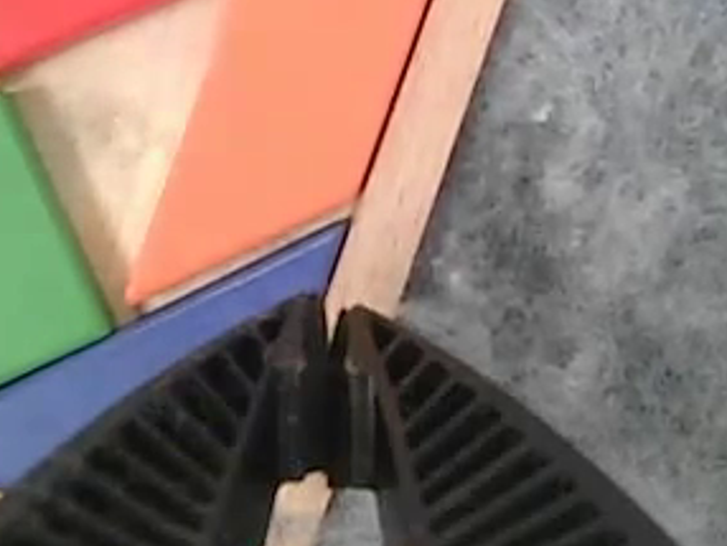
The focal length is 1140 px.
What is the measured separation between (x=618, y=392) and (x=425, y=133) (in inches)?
1.99

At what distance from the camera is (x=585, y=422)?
6.92 inches

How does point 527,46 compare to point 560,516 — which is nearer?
point 560,516

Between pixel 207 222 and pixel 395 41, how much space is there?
0.119ft

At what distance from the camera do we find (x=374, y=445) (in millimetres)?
119

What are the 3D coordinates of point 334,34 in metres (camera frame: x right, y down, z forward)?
(-0.004, -0.033, 0.158)

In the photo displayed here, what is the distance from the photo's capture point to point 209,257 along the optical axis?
159 millimetres

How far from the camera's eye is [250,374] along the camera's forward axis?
0.125 meters

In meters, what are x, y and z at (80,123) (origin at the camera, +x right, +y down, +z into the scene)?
(-0.039, -0.021, 0.159)

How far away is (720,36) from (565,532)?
103 millimetres

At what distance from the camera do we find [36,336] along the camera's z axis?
156 mm

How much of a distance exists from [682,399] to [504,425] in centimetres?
7.8

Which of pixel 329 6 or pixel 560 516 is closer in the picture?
pixel 560 516

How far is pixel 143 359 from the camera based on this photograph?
0.522 feet

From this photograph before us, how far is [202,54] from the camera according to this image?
160 millimetres

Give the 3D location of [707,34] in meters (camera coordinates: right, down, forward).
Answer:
(0.053, -0.037, 0.171)

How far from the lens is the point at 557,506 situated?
0.321ft

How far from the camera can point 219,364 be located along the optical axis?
0.399 feet

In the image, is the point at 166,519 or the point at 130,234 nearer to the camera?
the point at 166,519

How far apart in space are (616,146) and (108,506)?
10.1 cm
